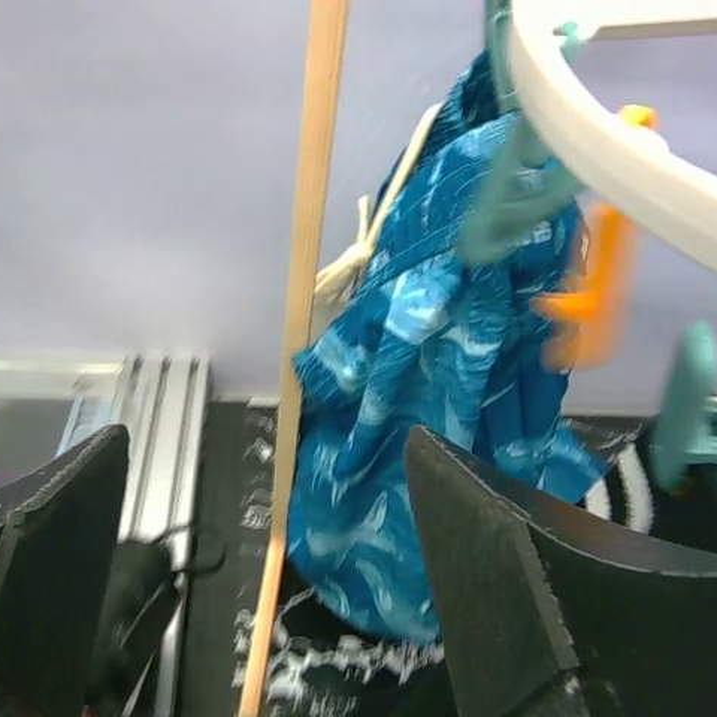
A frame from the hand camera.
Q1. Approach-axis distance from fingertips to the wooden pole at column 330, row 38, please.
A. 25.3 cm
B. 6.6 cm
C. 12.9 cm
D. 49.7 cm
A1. C. 12.9 cm

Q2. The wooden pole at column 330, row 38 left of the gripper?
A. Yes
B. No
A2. B. No

